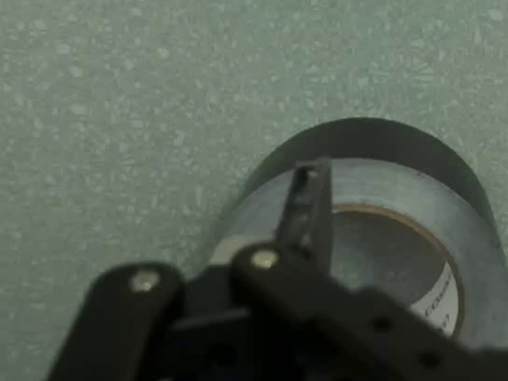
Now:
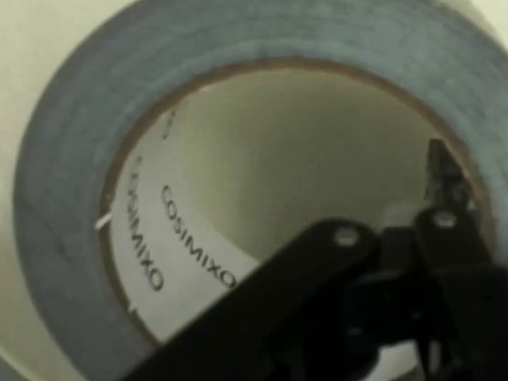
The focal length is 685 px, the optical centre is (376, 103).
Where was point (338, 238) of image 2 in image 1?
on the gripper
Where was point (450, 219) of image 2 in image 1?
on the gripper
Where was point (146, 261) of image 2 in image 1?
out of view
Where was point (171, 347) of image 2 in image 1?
on the gripper
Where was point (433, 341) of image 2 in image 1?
on the gripper
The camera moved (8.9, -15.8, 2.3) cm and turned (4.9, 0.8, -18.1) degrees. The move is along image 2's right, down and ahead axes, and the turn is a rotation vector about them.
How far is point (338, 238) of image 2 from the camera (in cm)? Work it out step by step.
Match in image 1: it moves with the camera, so can't triangulate
Depth ≈ 11.9 cm
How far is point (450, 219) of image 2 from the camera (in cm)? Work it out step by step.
Match in image 1: it moves with the camera, so can't triangulate
Depth ≈ 12.7 cm
